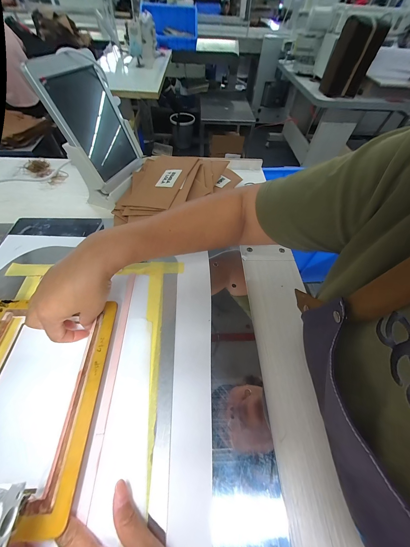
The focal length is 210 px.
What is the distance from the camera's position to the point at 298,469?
235 mm

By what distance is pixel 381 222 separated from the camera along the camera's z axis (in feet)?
0.606

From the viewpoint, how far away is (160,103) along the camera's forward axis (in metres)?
2.174

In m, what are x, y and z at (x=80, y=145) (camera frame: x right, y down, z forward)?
(-0.235, -0.242, 0.387)

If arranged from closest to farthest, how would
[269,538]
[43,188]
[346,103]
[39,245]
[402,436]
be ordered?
[402,436] < [269,538] < [39,245] < [43,188] < [346,103]

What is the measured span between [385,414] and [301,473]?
0.434 feet

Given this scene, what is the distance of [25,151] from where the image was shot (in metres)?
1.317

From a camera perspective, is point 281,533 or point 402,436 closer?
point 402,436

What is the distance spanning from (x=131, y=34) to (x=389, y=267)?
7.029 ft

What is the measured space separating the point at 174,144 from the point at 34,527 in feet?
9.510

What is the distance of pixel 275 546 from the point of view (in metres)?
0.197

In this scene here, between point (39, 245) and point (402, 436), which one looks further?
point (39, 245)

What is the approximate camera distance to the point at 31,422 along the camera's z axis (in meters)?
0.253

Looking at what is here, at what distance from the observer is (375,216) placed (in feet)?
0.611

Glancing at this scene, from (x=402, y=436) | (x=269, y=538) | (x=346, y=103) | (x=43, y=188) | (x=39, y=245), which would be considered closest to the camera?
(x=402, y=436)

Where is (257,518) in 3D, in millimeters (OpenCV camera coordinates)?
(54, 249, 208)

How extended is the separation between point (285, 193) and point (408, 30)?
2.561m

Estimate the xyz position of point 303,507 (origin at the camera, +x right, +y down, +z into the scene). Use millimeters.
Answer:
(104, 247, 217)

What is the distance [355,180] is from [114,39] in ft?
8.597

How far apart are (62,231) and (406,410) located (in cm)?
54.9

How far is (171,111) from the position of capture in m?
2.169

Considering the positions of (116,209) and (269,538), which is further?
(116,209)

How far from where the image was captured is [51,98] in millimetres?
342
